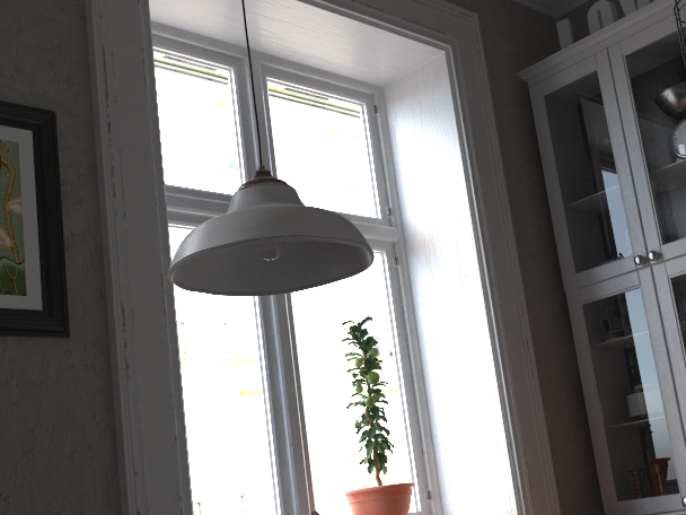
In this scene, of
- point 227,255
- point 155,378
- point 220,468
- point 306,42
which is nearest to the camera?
point 227,255

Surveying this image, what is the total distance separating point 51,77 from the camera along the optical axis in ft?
9.08

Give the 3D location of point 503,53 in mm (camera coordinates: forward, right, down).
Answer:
(4281, 688, -870)

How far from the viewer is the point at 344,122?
9.42m

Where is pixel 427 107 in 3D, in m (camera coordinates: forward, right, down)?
(4.04, 0.34, -0.60)

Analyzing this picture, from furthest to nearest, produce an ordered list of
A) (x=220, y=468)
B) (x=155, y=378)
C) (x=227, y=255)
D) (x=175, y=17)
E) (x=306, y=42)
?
(x=220, y=468), (x=306, y=42), (x=175, y=17), (x=155, y=378), (x=227, y=255)

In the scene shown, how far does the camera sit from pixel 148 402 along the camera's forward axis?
264cm

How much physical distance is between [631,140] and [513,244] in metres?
0.60

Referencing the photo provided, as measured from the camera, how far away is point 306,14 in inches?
142

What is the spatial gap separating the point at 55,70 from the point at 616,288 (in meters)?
2.19

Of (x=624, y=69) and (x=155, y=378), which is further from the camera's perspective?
(x=624, y=69)

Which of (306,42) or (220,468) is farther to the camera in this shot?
(220,468)

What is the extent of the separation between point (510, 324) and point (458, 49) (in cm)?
113

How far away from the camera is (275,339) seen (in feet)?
11.5

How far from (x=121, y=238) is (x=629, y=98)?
2108mm

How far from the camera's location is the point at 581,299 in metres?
3.92

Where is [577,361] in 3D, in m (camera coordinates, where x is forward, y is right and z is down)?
(4.01, 0.95, 0.42)

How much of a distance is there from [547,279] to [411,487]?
43.0 inches

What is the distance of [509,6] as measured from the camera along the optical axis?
4414 millimetres

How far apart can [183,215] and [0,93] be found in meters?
0.89

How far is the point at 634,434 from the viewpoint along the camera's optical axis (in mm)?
3695

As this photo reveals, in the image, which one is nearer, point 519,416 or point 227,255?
point 227,255

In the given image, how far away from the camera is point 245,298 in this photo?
806 cm
